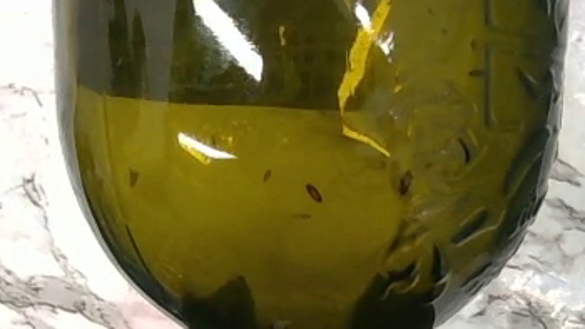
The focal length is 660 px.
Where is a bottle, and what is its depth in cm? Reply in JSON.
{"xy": [313, 15], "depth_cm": 6.8}
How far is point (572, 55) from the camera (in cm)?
21.2
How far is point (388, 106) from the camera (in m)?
0.071
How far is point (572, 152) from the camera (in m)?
0.219
